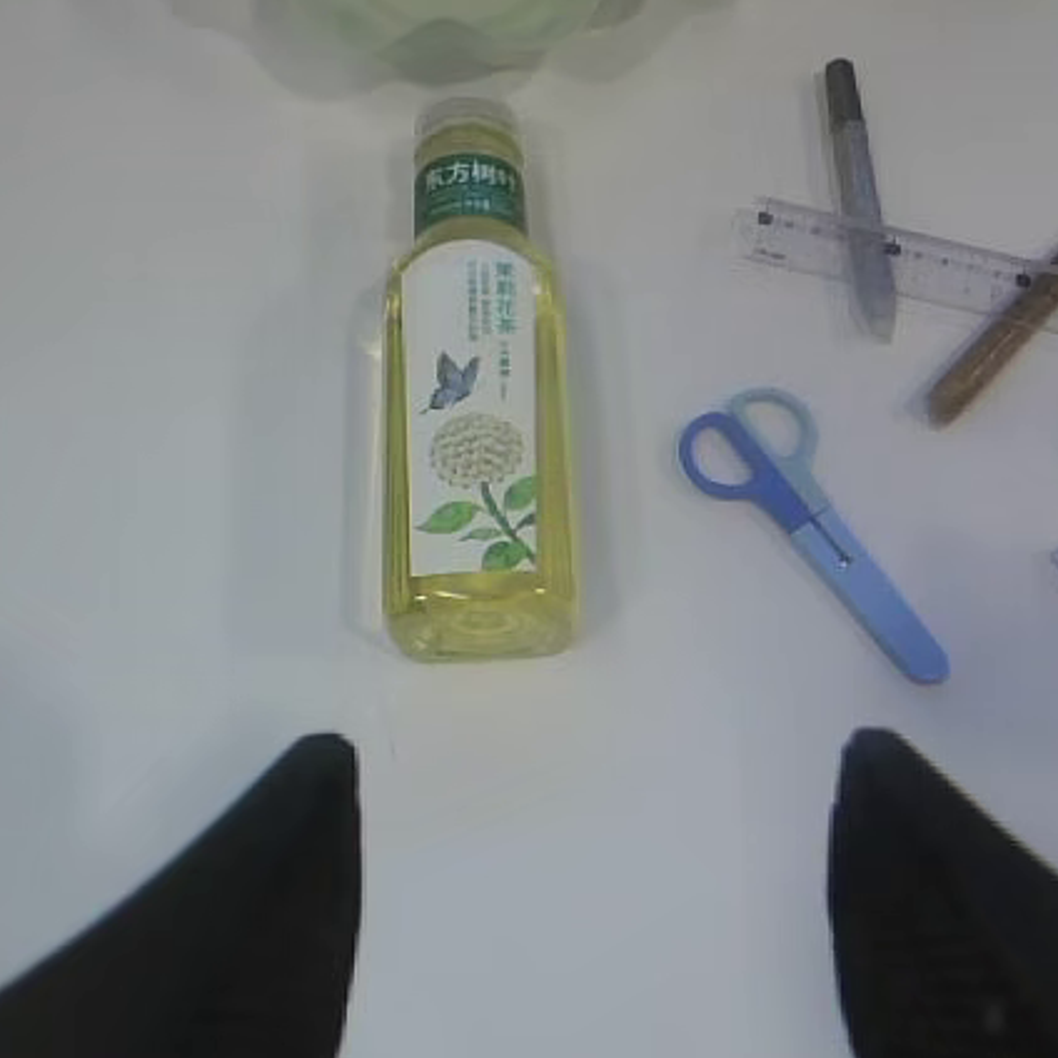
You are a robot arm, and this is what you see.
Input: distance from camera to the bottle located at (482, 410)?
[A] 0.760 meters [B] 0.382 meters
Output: [B] 0.382 meters
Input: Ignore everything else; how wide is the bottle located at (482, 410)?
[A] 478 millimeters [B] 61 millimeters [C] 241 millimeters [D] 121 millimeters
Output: [B] 61 millimeters
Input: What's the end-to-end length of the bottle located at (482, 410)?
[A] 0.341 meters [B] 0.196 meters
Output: [B] 0.196 meters
